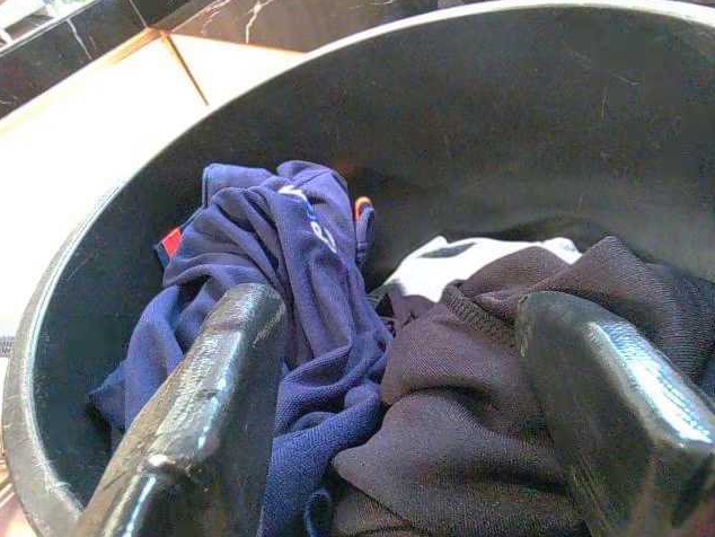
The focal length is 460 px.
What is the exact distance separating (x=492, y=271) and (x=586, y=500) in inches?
3.60

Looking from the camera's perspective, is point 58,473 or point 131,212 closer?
point 58,473

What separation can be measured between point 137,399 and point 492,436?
0.398 ft

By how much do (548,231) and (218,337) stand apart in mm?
235

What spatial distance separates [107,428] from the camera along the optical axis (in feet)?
0.57

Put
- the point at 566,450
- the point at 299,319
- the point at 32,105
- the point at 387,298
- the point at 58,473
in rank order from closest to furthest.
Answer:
1. the point at 566,450
2. the point at 58,473
3. the point at 299,319
4. the point at 387,298
5. the point at 32,105

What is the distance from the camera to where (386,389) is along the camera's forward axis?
14.3 cm

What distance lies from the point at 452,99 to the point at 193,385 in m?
0.23

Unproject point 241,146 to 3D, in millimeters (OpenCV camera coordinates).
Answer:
(-72, -76, 287)

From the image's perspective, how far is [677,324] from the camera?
98mm

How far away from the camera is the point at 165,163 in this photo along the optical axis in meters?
0.27

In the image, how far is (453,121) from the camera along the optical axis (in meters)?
0.26

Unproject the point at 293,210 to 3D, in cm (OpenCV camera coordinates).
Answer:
(-2.9, -2.6, 20.9)

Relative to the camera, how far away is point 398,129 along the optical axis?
27.4 centimetres

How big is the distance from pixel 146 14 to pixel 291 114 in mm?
695

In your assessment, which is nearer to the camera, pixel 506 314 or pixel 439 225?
pixel 506 314

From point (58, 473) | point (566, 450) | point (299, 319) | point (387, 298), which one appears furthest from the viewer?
point (387, 298)

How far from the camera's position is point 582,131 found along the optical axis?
22.5cm

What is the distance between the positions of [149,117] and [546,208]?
0.79 meters

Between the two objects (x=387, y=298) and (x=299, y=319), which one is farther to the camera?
(x=387, y=298)

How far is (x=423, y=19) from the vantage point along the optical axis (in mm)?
222

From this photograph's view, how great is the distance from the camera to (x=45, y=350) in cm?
17.4

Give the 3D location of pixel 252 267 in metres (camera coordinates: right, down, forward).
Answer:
(-0.046, 0.000, 0.203)
